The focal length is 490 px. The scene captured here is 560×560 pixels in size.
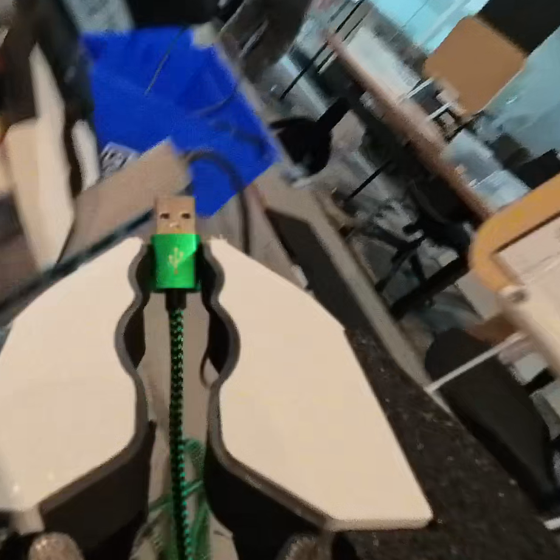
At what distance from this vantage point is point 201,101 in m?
0.579

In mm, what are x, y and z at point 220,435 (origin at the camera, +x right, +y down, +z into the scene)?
(-10, 24, 74)

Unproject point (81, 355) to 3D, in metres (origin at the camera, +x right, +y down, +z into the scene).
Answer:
(-0.036, 0.014, 0.082)

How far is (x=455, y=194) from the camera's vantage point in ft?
6.130

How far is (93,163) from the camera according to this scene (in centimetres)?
24.1

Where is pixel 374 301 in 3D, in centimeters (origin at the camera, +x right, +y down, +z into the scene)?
(12.1, 3.1, 72.1)

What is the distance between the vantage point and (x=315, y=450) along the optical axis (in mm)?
75

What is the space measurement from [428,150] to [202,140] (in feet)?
5.183

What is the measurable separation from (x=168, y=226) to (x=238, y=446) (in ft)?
0.247

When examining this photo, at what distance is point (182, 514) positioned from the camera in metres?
0.140

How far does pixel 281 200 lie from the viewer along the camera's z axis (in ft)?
2.355

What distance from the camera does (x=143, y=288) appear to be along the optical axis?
0.383 ft

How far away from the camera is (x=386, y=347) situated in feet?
2.116

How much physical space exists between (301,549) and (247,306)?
5.0cm

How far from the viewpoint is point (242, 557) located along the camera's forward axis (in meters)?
0.294
